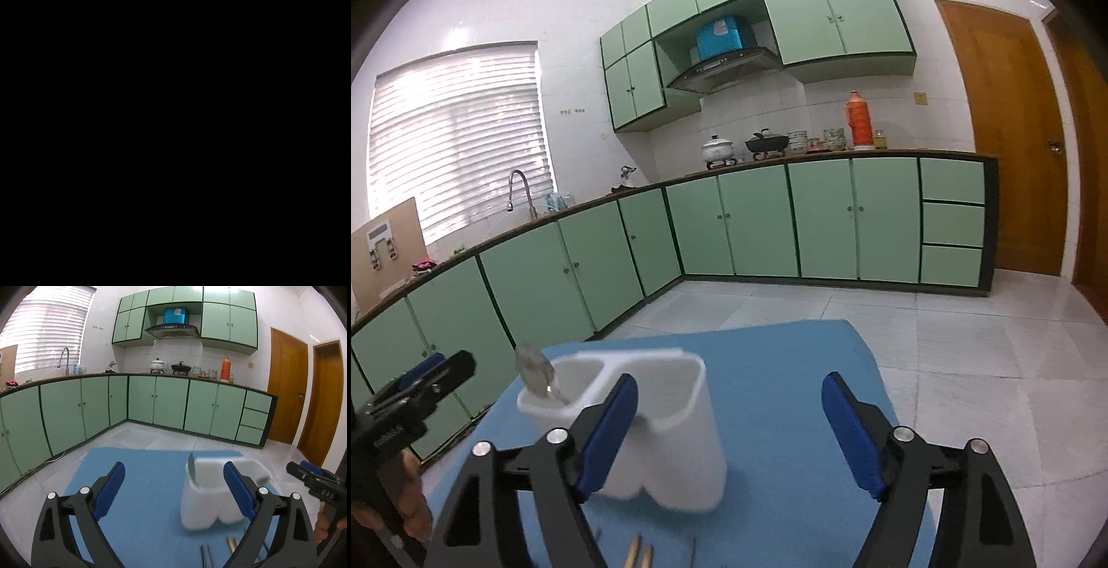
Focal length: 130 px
<question>Which is closer to where the photo was taken from, the blue mat at (147, 481) or pixel (104, 500)?</question>
<answer>pixel (104, 500)</answer>
<question>What depth does the camera see pixel (90, 398) at? Roughly is fine.</question>
<answer>120 centimeters</answer>
<question>Camera distance of the white two-compartment utensil holder at (208, 500)? Roughly is fine.</question>
<answer>15 centimeters</answer>
<question>Is pixel (99, 446) nearer to the point the photo was taken from than pixel (175, 399)?</question>
<answer>yes</answer>
